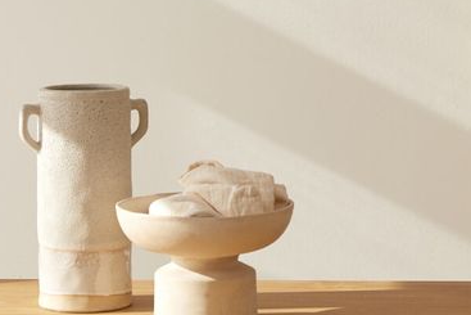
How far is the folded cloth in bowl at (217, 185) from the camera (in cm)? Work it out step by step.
Edge pixels: (152, 201), (288, 199)
True size ≈ 23.1 cm
Size in pixels = √((288 − 152)² + (201 − 199)²) = 136 px
Focal length ≈ 1400 px
Depth = focal length × true size / size in pixels = 1400 × 23.1 / 136 = 237.8 cm
